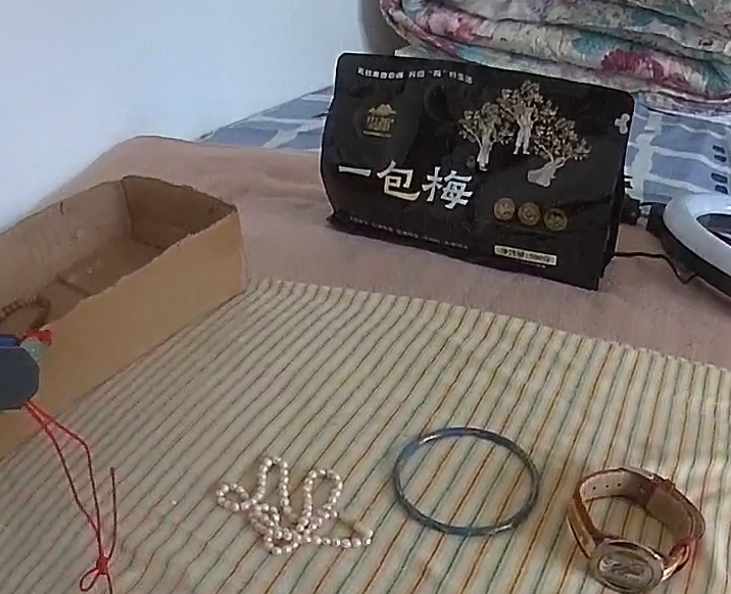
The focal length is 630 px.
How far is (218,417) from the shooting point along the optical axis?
13.11 inches

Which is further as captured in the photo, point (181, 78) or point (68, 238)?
point (181, 78)

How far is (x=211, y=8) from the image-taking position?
0.863m

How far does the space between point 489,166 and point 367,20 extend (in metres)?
0.927

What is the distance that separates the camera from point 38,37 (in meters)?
0.626

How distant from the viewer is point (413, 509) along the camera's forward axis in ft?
0.881

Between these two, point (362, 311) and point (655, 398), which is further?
point (362, 311)

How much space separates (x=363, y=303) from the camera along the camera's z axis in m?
0.423

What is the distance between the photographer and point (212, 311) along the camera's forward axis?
1.422 ft

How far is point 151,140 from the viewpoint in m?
0.776

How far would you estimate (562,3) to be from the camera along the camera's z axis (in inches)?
41.29

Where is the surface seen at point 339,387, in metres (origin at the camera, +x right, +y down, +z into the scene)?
(-0.015, 0.051, 0.352)

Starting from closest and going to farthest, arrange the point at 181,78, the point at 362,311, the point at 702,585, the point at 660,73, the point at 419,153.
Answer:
the point at 702,585
the point at 362,311
the point at 419,153
the point at 181,78
the point at 660,73

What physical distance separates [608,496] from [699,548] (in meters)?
0.051

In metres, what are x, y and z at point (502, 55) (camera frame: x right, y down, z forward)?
(0.251, -0.483, 1.143)

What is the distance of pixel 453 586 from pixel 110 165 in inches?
26.39

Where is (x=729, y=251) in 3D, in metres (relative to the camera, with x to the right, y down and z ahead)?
(0.274, -0.051, 0.426)

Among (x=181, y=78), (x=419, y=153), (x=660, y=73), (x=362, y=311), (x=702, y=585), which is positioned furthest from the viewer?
(x=660, y=73)

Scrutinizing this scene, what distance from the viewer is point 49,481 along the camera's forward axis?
300 mm

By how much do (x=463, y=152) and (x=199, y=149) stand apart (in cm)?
39.8

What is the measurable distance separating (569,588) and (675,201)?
413 mm

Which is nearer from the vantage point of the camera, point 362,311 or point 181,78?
point 362,311

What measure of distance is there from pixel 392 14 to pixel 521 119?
858 millimetres
